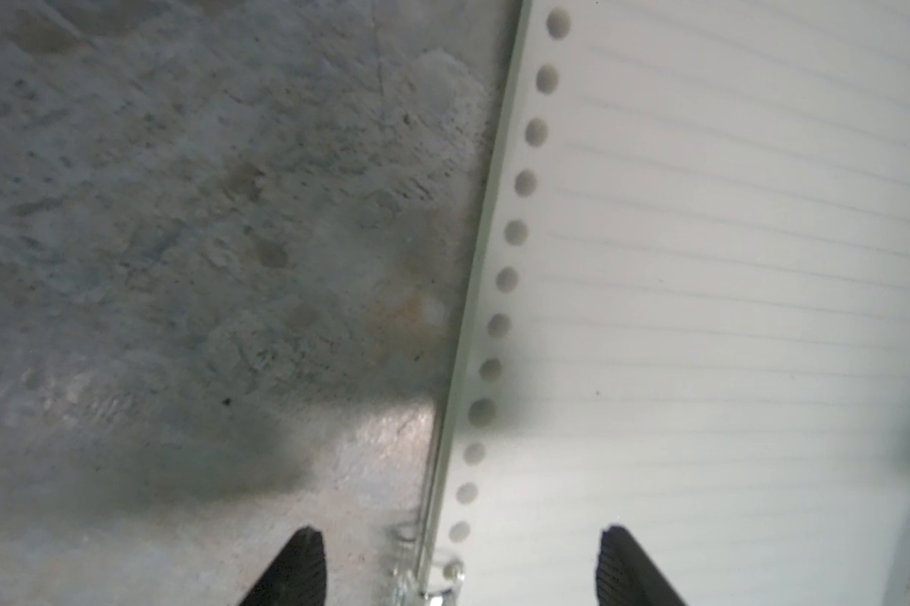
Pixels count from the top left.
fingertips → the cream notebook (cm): 13.6
